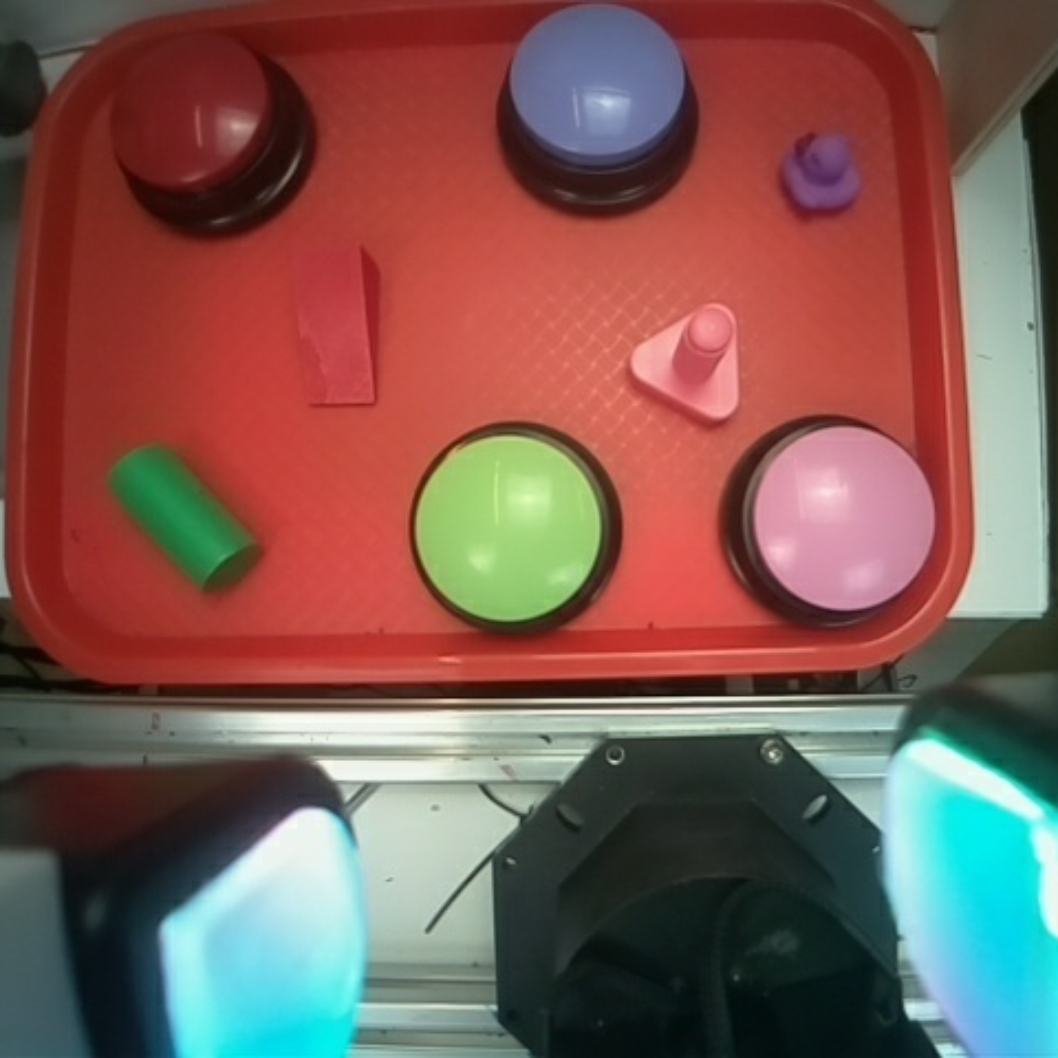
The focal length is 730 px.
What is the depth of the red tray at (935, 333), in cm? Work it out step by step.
Real size ≈ 39.4 cm
Edge pixels: (14, 343), (962, 343)
Apparent size = 962 − 14 = 948 px
Distance from the camera = focal length × real size ÷ apparent size = 730 × 39.4 ÷ 948 = 30.3 cm
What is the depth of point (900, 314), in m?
0.31
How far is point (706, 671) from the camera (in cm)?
28.3
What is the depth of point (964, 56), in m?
0.29
